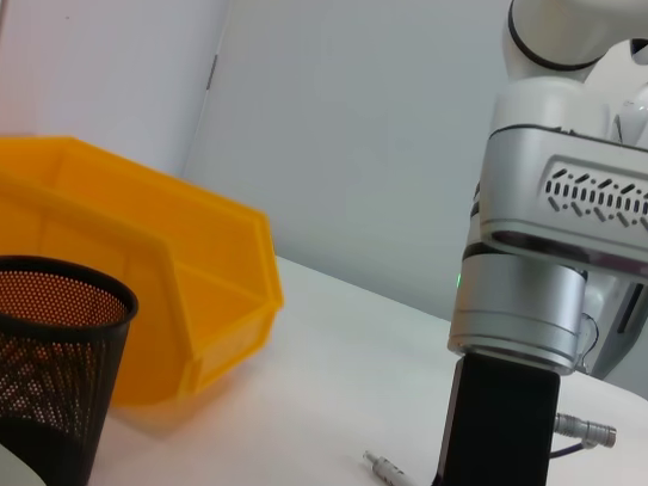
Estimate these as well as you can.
Q: At what distance from the camera does the yellow bin seen at [131, 271] appear?
a: 43 centimeters
b: 151 centimeters
c: 81 centimeters
A: a
Q: Work out how far the point at [372, 1] is from the camera's viewpoint.
a: 178 centimeters
b: 82 centimeters
c: 387 centimeters
A: b
Q: i need the depth for the point at [16, 463]
a: 52 centimeters
b: 30 centimeters
A: b
Q: Compare the depth of the point at [35, 311] and the point at [636, 462]. Which is farther?
a: the point at [35, 311]
b: the point at [636, 462]
A: b
Q: Please tell me the depth of the point at [267, 380] as seen from the camera.
a: 30 centimeters
b: 194 centimeters
c: 104 centimeters
d: 56 centimeters
A: d
